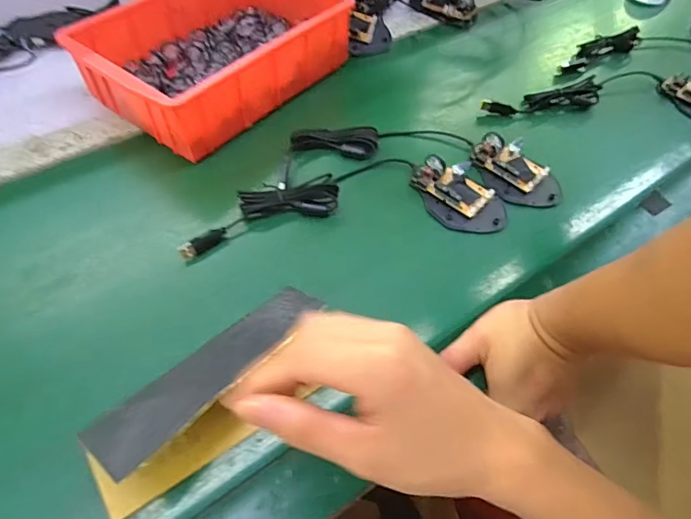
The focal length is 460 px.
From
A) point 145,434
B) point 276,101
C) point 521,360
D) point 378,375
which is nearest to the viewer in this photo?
point 378,375

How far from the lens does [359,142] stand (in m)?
0.51

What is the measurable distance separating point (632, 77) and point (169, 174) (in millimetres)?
630

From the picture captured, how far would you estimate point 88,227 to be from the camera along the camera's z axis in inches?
17.66

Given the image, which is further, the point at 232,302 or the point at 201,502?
the point at 232,302

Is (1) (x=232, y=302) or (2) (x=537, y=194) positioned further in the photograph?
(2) (x=537, y=194)

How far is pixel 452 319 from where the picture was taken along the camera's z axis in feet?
1.48

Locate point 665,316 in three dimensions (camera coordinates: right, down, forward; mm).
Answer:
(167, 30, 240)

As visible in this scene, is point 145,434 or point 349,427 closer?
point 349,427

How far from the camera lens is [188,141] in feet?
1.56

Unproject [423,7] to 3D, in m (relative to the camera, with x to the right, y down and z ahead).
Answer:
(0.122, -0.391, 0.716)

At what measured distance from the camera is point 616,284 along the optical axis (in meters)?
0.28

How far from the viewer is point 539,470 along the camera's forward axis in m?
0.23

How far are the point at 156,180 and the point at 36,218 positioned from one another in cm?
11.6

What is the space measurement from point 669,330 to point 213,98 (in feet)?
1.41

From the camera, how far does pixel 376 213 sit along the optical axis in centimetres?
48.1

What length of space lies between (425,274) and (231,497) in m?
0.26

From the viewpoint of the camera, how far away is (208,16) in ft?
2.01

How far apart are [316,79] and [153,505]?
1.617 feet

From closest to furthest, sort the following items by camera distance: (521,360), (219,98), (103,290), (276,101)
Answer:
(521,360) < (103,290) < (219,98) < (276,101)

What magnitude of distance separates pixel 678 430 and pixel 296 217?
42.8 centimetres

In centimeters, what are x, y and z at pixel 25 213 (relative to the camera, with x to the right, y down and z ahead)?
(-31.4, -4.5, 45.1)

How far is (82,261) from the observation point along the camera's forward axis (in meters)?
0.43
